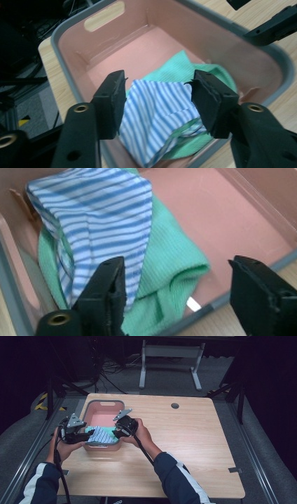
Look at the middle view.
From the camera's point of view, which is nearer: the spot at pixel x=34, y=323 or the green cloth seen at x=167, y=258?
The spot at pixel x=34, y=323.
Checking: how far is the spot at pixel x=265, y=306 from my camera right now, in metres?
0.073 metres.
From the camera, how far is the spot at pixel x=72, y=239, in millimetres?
193 millimetres.
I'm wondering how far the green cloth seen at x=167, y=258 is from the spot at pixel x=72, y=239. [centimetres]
7.7 centimetres.
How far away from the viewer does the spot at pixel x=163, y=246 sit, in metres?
0.204 metres.
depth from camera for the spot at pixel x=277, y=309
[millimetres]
69 millimetres.
